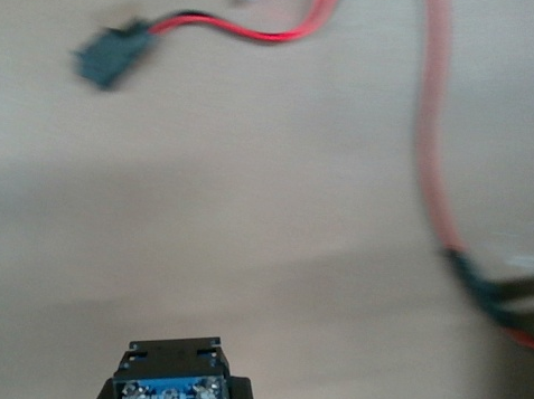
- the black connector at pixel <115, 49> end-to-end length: 3.6 centimetres
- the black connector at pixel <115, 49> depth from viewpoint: 19.6 centimetres
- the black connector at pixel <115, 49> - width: 1.8 centimetres
